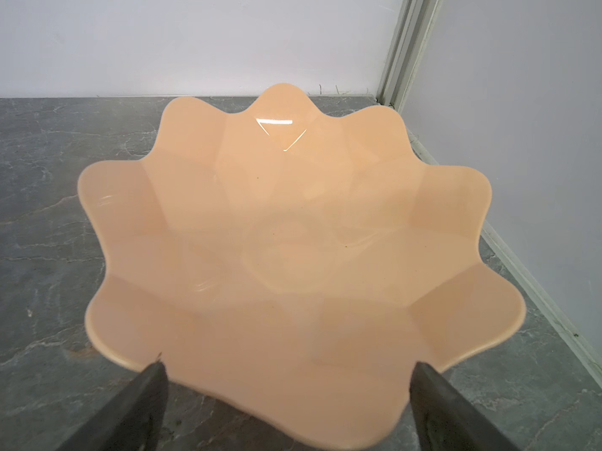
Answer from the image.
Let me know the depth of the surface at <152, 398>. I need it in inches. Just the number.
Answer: 3.4
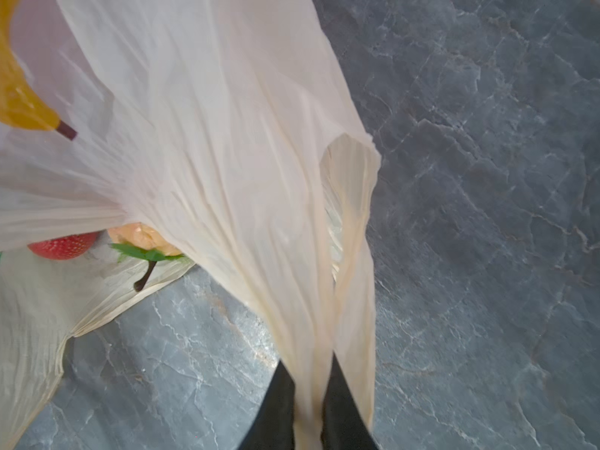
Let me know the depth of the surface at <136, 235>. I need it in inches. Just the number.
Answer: 5.4
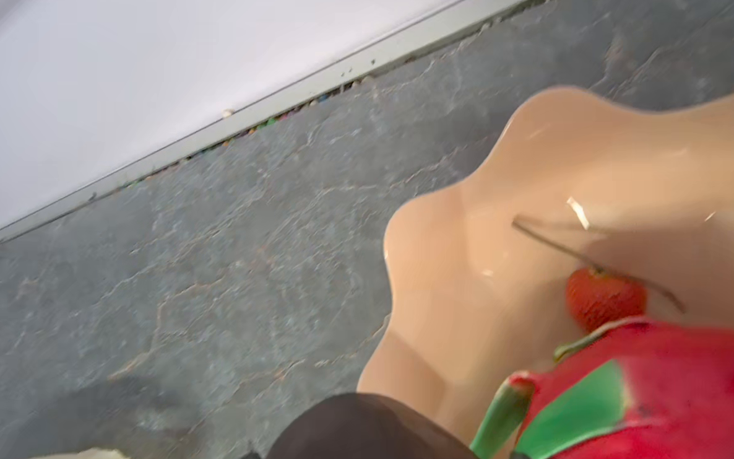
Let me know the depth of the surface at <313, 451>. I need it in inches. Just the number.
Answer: 3.3
